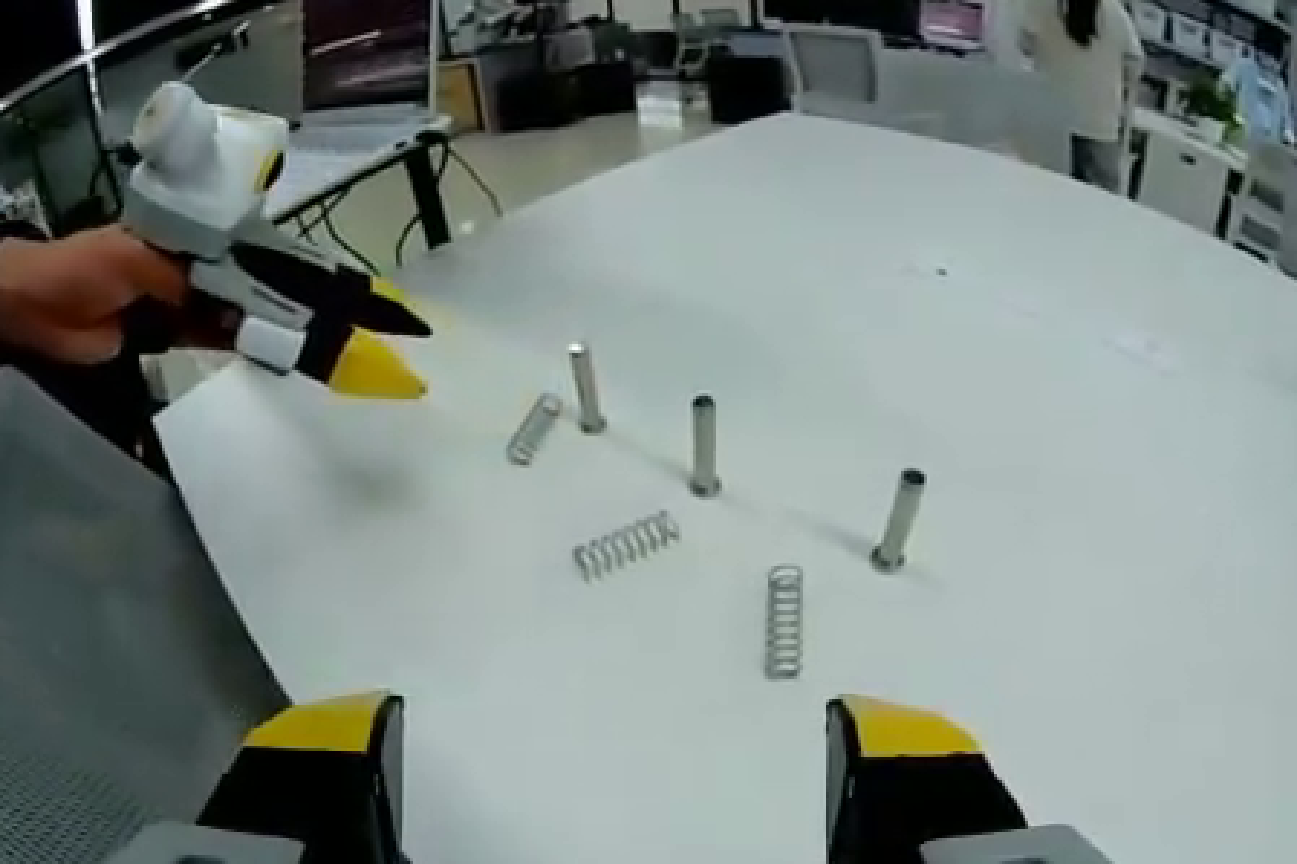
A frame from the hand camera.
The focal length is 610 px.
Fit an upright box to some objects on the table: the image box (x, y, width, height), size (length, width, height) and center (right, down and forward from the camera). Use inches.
- metal pin: [872, 468, 55, 104], [0.5, 0.3, 2.3], [4.5, 1.7, 10.3] in

